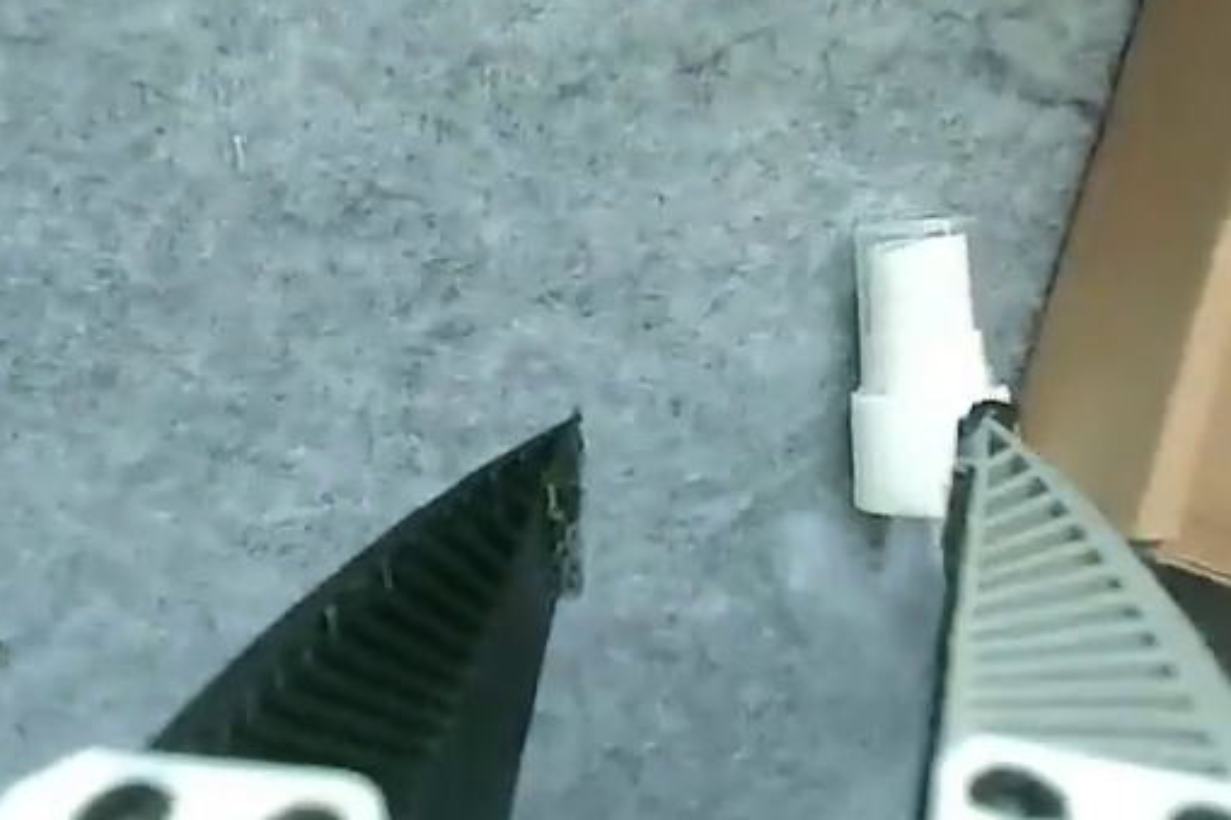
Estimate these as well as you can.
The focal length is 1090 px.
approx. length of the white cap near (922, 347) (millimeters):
45
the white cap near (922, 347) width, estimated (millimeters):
17
